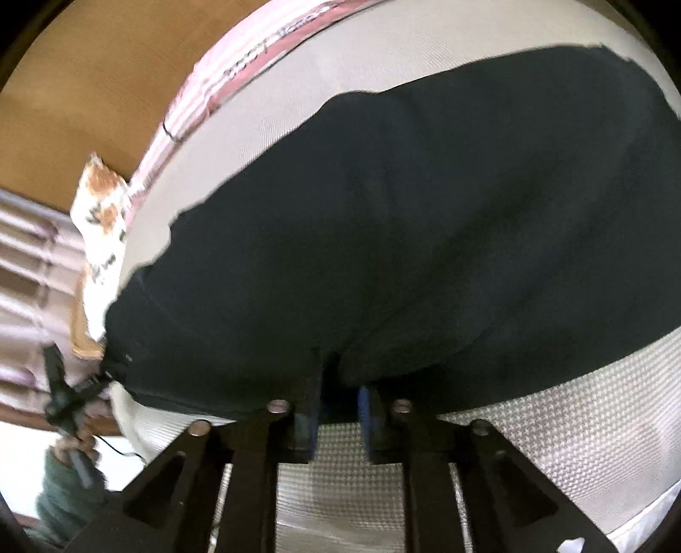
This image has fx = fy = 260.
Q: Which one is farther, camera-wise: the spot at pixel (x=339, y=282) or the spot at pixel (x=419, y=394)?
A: the spot at pixel (x=339, y=282)
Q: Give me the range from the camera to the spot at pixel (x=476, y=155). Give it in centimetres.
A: 10.3 cm
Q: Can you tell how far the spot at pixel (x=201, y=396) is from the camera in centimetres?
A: 16.7 cm
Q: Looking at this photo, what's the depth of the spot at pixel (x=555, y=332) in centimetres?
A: 7.6 cm
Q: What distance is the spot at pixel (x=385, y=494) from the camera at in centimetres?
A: 9.6 cm
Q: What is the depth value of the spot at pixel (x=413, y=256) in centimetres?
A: 11.5 cm
